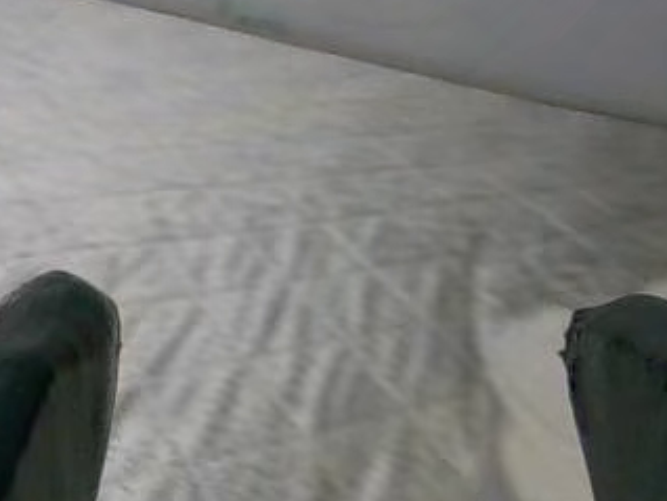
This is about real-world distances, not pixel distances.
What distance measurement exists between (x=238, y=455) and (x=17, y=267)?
0.977 feet

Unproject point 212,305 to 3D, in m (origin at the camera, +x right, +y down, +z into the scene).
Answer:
(-0.112, 0.050, 0.780)

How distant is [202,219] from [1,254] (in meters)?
0.213

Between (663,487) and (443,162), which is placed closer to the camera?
(663,487)

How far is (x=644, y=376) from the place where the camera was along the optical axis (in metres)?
0.085

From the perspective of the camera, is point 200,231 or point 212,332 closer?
point 212,332

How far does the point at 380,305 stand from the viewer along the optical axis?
0.829 metres

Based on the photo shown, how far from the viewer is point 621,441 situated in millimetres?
91

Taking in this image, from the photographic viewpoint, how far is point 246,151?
1061 millimetres

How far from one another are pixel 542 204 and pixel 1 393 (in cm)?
105.0

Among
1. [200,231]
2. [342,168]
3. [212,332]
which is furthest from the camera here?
[342,168]

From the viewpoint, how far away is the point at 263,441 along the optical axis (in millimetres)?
646

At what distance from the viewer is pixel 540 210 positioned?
3.476 ft

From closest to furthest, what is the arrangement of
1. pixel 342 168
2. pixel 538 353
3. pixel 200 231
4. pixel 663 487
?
pixel 663 487, pixel 538 353, pixel 200 231, pixel 342 168

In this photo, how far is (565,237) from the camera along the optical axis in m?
1.012

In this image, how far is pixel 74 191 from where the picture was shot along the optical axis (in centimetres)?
90.9

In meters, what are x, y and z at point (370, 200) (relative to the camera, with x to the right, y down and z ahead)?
(0.040, -0.058, 1.013)

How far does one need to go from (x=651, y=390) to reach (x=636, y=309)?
1.6 cm

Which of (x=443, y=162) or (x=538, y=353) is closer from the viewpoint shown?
(x=538, y=353)

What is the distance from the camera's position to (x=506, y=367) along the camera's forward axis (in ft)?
2.039

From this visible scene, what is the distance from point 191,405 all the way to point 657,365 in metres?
0.608

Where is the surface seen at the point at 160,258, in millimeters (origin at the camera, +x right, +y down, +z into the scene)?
(-170, 9, 827)

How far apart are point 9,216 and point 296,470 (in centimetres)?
41.8
